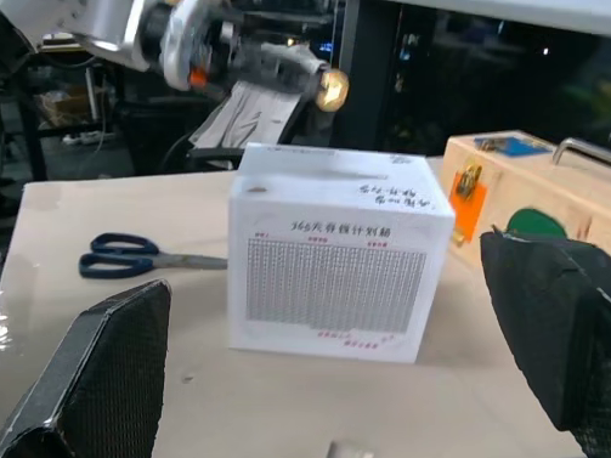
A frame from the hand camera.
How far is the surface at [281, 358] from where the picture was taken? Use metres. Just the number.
0.422
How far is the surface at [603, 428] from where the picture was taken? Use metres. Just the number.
0.070
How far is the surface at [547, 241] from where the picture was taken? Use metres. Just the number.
0.084
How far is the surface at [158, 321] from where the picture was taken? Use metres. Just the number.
0.097
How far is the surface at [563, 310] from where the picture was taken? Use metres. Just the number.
0.075
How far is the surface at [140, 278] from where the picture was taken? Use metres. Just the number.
0.480
